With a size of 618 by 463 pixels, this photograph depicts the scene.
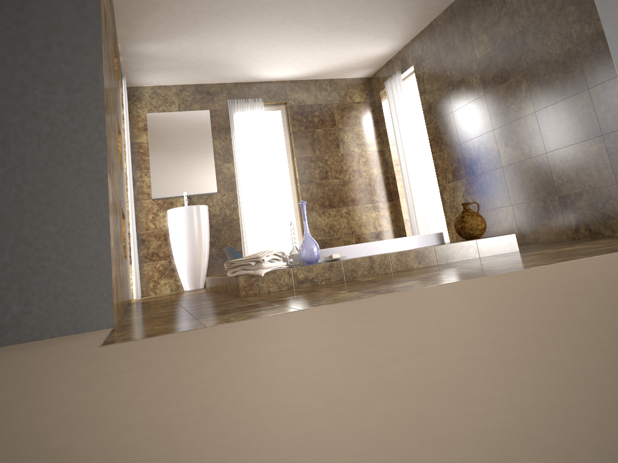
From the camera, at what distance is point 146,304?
4.24 meters

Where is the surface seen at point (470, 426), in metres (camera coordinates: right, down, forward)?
(0.16, 0.19, 0.58)

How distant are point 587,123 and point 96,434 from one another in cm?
402

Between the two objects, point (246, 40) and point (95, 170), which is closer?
point (95, 170)

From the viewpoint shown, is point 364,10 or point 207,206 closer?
point 364,10

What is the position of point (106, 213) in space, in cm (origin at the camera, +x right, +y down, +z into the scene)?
(-95, -9, 251)

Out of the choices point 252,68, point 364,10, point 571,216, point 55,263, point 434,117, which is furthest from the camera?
point 252,68

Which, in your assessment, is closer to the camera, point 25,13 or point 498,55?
point 25,13

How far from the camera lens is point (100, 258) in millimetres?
2493

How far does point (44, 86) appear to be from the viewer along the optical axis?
96.9 inches

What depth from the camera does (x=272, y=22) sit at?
500 centimetres

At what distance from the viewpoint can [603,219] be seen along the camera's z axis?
3.91 m

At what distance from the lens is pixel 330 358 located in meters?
1.03

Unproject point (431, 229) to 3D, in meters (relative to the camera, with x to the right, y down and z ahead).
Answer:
(1.42, -0.03, 6.24)

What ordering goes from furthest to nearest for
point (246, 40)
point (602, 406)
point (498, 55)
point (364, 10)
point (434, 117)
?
point (434, 117)
point (246, 40)
point (364, 10)
point (498, 55)
point (602, 406)

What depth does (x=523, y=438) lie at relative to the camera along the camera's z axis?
0.53 metres

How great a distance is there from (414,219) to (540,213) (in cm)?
212

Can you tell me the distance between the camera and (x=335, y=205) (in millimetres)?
6905

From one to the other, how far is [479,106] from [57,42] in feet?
12.7

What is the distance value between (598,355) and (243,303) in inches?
84.3

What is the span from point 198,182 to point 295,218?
52.0 inches

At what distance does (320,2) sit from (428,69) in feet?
5.53

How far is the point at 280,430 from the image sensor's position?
66 cm
